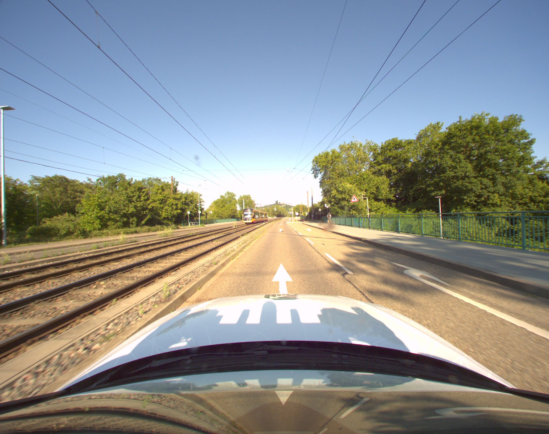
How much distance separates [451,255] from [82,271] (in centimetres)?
1168

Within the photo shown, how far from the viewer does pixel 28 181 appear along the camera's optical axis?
45.2 meters

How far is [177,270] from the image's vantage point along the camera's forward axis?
545 centimetres

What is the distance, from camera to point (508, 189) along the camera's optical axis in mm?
24811

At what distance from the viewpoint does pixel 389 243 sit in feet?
31.6

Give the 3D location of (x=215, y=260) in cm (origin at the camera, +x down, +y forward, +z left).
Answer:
(142, 659, 201)

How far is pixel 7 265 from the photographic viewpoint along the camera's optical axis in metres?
7.05

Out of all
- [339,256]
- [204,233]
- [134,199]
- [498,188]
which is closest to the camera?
[339,256]

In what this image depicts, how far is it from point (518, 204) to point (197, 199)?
5555 centimetres

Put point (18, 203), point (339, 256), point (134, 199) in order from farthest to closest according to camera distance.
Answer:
point (18, 203) > point (134, 199) > point (339, 256)

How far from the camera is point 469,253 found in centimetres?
681

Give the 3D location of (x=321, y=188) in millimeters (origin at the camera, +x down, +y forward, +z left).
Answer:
(-6593, 50305, -10518)

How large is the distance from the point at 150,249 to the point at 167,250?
76 cm

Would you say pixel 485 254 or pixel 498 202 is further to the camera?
pixel 498 202

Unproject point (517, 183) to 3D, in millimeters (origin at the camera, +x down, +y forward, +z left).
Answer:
(-3681, 23659, -27609)

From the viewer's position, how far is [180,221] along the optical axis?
149 ft

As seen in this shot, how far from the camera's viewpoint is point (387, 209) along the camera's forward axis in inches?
1526

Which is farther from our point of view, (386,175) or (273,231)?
(386,175)

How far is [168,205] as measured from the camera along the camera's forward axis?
41517 millimetres

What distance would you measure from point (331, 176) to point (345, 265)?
37.9 m

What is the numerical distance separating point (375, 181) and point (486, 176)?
14.8m

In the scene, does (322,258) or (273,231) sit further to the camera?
(273,231)

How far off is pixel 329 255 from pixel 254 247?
4076 millimetres
